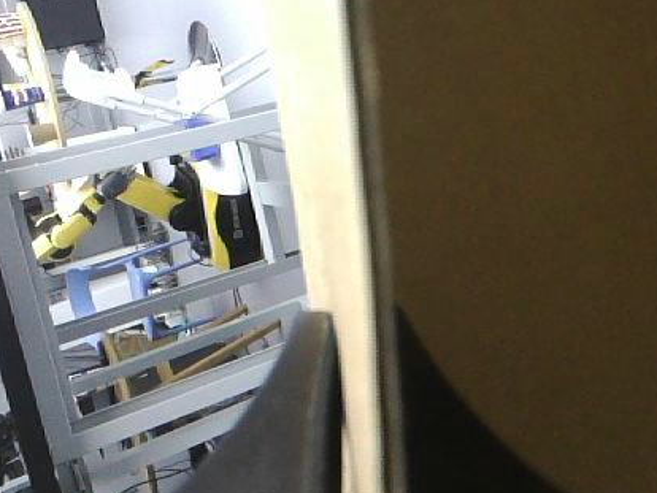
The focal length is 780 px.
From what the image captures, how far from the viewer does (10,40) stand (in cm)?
434.4

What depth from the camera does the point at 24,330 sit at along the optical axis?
1672mm

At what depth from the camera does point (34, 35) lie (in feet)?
13.89

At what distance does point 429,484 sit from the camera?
0.07m

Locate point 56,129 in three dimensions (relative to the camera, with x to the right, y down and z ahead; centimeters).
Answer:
(-147.8, -64.2, 427.0)

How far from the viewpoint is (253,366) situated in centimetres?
189.6

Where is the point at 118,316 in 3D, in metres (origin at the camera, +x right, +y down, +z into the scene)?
(-0.593, 0.194, 2.272)

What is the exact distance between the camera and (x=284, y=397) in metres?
0.09

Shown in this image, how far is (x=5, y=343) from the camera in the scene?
1.66 meters

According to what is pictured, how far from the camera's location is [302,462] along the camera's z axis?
0.08m

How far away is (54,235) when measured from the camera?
376.5cm

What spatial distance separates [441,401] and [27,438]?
1757 millimetres

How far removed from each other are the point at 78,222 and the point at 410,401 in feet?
12.78

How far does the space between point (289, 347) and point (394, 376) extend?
16 mm

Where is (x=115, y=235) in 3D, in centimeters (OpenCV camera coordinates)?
(-120.8, -6.7, 450.1)
